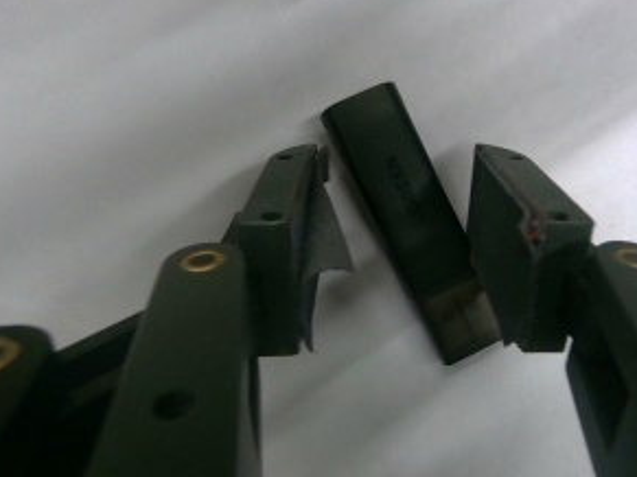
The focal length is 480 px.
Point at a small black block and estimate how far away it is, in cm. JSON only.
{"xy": [406, 215], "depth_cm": 10.6}
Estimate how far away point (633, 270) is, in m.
0.069
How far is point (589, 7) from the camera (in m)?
0.119
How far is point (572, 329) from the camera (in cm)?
7.5
